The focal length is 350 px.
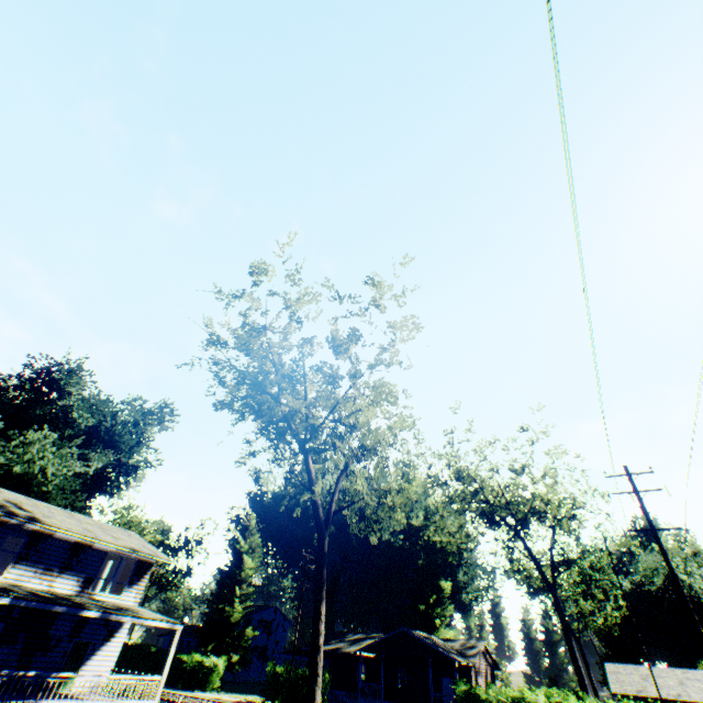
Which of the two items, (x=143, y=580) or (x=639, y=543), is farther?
(x=639, y=543)

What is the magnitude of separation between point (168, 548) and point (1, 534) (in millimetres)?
44880

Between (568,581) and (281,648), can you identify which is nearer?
(568,581)

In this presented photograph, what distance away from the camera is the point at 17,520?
19906 millimetres

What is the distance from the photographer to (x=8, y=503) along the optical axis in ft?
67.2

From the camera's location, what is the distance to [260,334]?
20.5 m

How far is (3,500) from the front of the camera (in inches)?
817

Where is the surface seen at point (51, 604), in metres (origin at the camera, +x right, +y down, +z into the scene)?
(-14.05, 11.84, 16.44)

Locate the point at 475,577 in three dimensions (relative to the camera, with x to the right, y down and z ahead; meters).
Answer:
(23.44, 42.83, 66.69)

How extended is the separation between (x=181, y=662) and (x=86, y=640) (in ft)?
80.2

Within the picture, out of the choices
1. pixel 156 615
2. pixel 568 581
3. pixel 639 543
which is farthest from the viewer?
pixel 639 543

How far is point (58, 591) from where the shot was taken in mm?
20516

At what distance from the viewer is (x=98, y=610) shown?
17875 millimetres

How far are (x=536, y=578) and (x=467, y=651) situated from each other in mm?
19824

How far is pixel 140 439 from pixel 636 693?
57004 millimetres

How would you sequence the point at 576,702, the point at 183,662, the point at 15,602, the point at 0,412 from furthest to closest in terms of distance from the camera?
1. the point at 183,662
2. the point at 0,412
3. the point at 576,702
4. the point at 15,602

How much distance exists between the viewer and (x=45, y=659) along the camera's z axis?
19.4 metres

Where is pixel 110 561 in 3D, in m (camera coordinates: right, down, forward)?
(-18.91, 16.49, 27.56)

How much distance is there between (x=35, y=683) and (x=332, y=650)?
32561 millimetres

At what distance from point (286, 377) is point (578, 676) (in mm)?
40018

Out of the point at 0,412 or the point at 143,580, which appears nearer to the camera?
the point at 143,580

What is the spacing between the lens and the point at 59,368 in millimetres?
43875

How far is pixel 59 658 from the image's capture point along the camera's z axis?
1991 centimetres
